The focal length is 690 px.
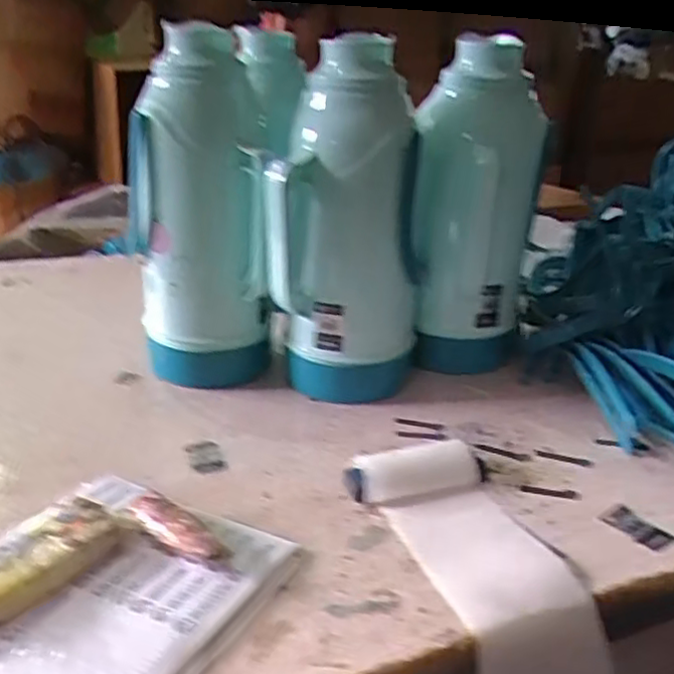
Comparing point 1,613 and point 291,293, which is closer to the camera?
point 1,613

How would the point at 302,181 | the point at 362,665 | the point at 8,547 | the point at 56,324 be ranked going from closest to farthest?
the point at 362,665, the point at 8,547, the point at 302,181, the point at 56,324

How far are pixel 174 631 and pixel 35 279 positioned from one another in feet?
2.932

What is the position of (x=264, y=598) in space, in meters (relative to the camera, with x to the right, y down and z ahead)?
(-0.053, 0.191, 0.507)

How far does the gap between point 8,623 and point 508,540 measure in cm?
38.2

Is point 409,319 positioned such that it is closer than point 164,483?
No

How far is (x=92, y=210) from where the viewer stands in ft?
6.716

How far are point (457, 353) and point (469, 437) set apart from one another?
0.489 feet

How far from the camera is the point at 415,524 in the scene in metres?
0.593

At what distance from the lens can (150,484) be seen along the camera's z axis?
64.5cm

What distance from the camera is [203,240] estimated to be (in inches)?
30.30

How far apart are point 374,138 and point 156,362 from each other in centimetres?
38.4

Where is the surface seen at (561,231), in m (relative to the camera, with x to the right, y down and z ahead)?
(0.496, -0.232, 1.527)

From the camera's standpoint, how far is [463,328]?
85.8 centimetres

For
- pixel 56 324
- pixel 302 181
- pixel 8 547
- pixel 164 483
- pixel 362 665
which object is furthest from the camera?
pixel 56 324

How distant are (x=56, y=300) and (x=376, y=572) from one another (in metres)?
0.799

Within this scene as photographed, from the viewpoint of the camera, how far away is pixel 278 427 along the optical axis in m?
0.751

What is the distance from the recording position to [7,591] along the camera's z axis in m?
0.467

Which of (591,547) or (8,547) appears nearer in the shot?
(8,547)

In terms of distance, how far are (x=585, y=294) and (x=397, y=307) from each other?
25.3 centimetres

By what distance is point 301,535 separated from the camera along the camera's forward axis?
0.579 meters

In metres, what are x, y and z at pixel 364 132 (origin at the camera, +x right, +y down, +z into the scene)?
(0.027, -0.201, 0.681)

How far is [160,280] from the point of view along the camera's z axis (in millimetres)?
796
